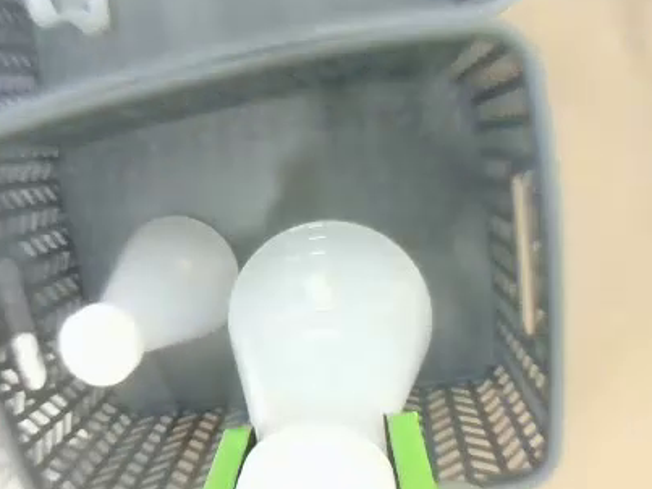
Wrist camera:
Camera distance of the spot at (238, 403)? approx. 16 inches
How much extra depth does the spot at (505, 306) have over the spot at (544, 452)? approx. 3 inches
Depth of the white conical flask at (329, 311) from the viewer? approx. 7 inches
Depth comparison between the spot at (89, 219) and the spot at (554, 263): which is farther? the spot at (89, 219)
